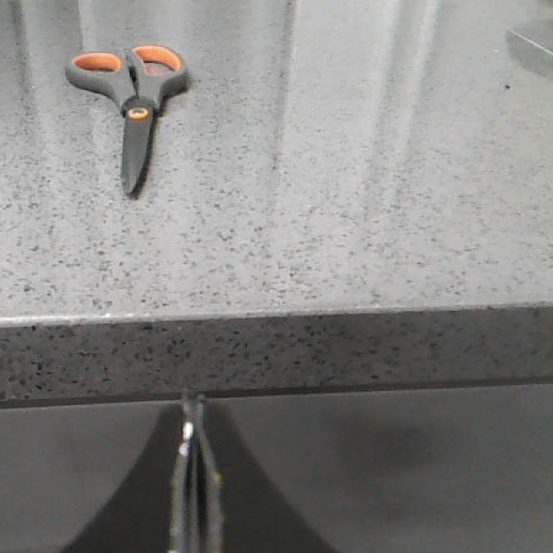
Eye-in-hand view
### Along the approach axis only, how far from the fingertips to the scissors @ x=149, y=73 in inches?
12.9

### sideways + vertical offset from gripper axis to the scissors @ x=149, y=73
(in inches)
left by 1.0, up by 2.4

